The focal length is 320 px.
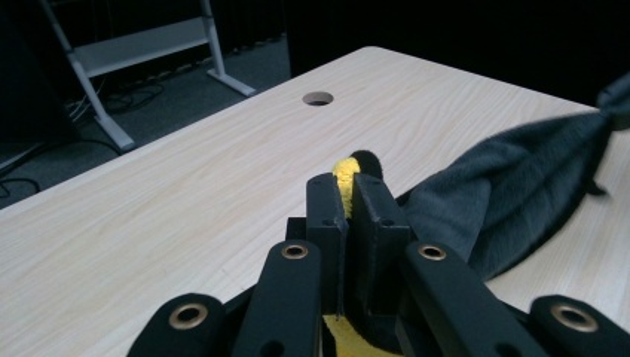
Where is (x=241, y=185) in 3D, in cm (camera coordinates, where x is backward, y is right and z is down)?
(-37.0, -8.4, 0.7)

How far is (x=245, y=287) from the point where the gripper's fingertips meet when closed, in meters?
0.193

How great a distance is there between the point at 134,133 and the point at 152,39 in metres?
0.540

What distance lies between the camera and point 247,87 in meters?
2.058

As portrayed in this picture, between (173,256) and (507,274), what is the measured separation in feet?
0.979

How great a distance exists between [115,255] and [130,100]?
6.755ft

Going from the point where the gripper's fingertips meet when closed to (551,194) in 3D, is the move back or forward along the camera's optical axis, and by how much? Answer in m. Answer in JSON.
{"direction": "forward", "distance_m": 0.120}

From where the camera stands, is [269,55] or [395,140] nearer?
[395,140]

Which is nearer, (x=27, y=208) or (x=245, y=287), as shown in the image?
(x=245, y=287)

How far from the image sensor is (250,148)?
16.66 inches

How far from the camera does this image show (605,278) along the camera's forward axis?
0.884 ft

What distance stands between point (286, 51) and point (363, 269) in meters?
2.716

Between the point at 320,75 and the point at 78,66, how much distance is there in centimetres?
158.7

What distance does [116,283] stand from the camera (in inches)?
10.98

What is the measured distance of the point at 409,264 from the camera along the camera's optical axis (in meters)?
0.069

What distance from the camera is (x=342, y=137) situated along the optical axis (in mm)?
435

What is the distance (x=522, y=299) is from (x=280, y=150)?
296 mm

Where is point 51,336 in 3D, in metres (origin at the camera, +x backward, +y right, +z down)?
(-0.247, -0.203, 0.122)

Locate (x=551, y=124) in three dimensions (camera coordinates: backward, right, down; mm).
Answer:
(-238, 176, -41)

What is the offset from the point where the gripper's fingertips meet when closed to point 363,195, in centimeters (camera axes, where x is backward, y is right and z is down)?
(2.1, 0.4, -0.3)

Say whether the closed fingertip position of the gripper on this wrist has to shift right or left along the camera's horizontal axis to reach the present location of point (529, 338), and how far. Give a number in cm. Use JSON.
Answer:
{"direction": "right", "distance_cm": 2.3}

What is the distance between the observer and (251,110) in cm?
49.6

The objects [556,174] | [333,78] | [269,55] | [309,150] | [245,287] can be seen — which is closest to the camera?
[556,174]

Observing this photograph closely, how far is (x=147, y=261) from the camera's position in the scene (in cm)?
29.5

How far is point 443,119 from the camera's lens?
46.2 cm

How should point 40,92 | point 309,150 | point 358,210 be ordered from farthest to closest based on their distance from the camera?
point 40,92 > point 309,150 > point 358,210

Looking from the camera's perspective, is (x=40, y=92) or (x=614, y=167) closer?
(x=614, y=167)
